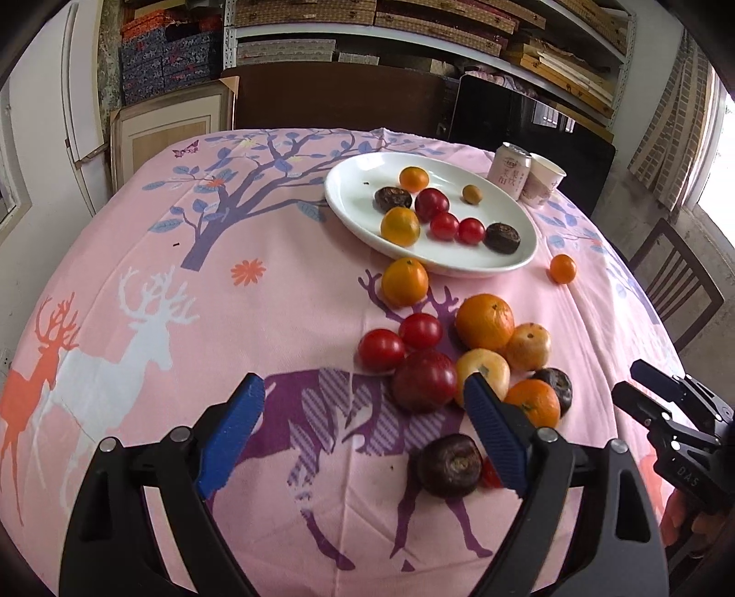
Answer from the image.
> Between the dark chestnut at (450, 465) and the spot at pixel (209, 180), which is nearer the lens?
The dark chestnut at (450, 465), I think.
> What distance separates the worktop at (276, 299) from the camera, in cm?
It's 21.9 cm away.
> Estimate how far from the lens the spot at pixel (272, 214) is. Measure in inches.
I'd estimate 11.5 in.
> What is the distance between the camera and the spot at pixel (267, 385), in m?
I'd estimate 0.175 m.
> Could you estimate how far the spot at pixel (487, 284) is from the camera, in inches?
Roughly 10.4 in.
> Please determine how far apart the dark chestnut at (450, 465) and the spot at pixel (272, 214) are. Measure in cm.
About 28.9 cm apart.
